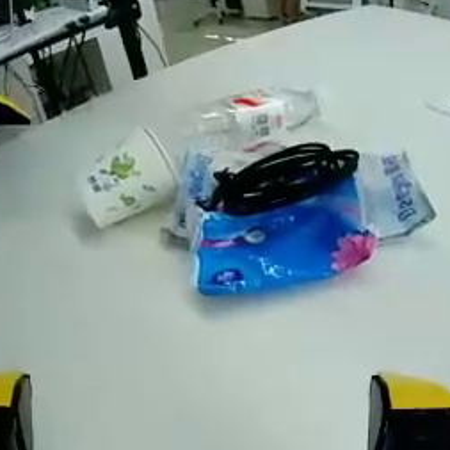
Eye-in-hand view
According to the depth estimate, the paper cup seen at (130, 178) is 309 millimetres from the camera.
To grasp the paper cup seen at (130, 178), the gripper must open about 78 millimetres.
